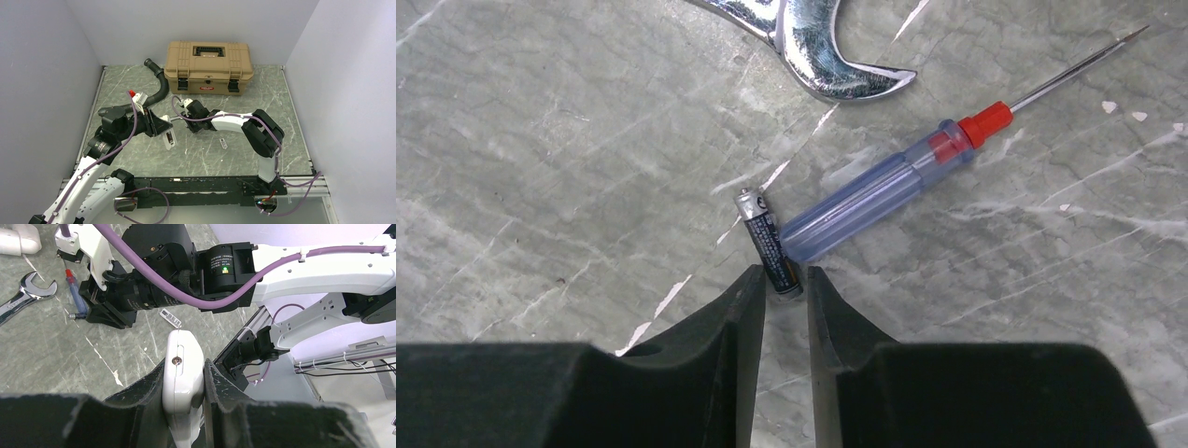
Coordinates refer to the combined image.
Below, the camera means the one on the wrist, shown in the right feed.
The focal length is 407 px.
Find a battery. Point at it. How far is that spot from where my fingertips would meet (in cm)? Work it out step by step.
Where the fingertips would meet: at (783, 273), depth ≈ 14.9 cm
Battery: at (767, 238), depth ≈ 14.4 cm
Forward = object depth - fingertip depth = 14.4 - 14.9 = -0.5 cm
Right of the fingertips ≈ -0.6 cm
Down from the fingertips ≈ -1.3 cm
Straight-line distance = √(forward² + right² + down²) = √((-0.5)² + (-0.6)² + (-1.3)²) = 1.5 cm
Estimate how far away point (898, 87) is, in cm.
13.0
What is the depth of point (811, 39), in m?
0.127
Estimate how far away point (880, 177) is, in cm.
13.1
